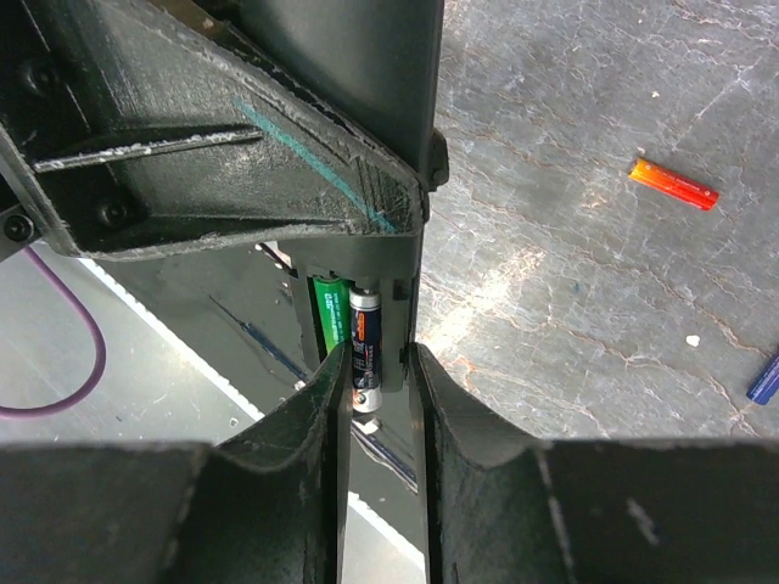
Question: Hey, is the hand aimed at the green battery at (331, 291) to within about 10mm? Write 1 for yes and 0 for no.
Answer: 0

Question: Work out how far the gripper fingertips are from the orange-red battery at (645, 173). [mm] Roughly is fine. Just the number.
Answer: 174

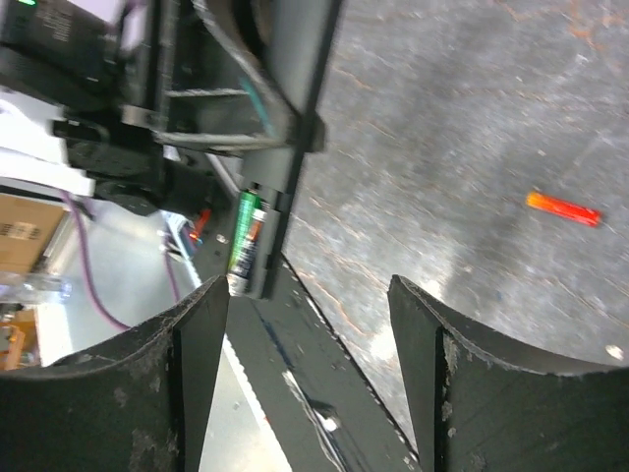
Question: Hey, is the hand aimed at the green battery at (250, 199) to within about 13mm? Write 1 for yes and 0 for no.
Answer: 0

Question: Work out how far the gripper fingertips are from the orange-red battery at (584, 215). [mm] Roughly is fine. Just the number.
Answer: 198

